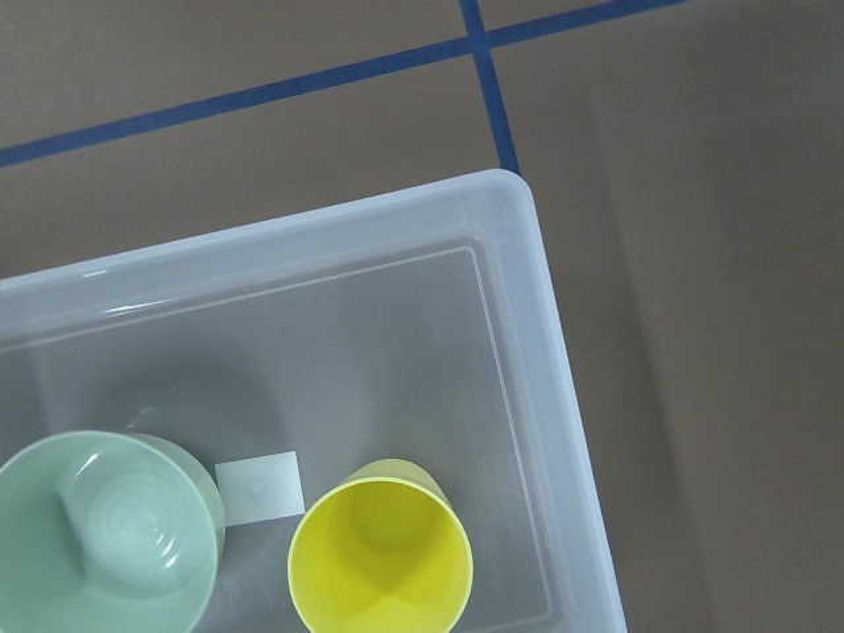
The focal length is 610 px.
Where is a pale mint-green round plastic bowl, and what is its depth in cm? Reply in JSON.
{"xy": [106, 526], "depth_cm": 33.3}
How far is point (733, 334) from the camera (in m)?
0.343
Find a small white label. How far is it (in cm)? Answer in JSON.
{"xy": [260, 484], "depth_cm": 33.9}
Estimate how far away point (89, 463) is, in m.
0.340
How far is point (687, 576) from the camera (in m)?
0.339
